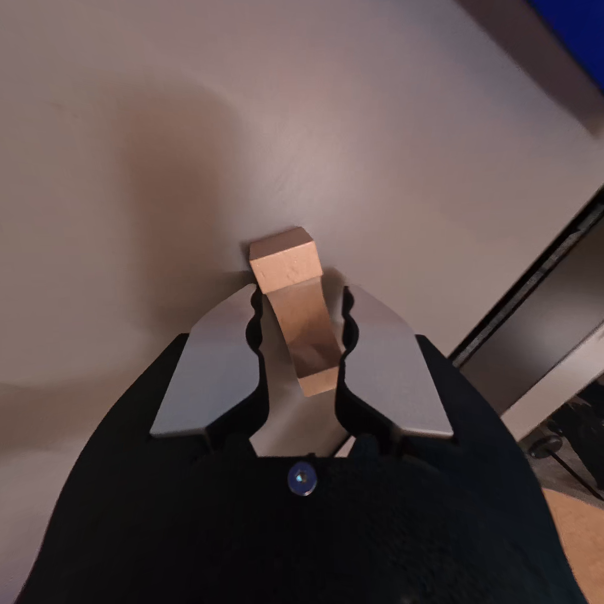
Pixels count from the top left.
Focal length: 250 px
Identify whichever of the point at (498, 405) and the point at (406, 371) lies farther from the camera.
point at (498, 405)
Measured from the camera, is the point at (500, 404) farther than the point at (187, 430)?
yes
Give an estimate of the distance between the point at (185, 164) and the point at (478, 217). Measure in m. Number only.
0.160
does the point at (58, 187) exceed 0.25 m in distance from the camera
no
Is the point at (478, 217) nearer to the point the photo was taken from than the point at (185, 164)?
no
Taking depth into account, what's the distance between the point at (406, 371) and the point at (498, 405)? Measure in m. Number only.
0.239
